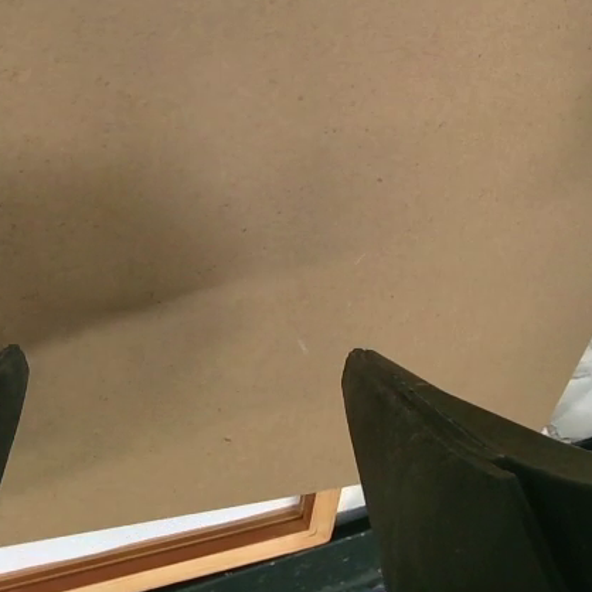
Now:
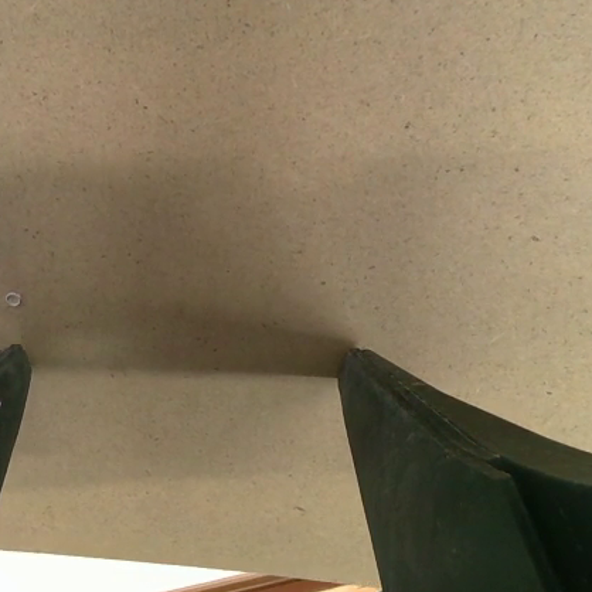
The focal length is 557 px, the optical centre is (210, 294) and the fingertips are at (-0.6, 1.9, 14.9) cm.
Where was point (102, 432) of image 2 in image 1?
[55, 403]
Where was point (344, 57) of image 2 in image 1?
[259, 45]
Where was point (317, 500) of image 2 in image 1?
[241, 428]
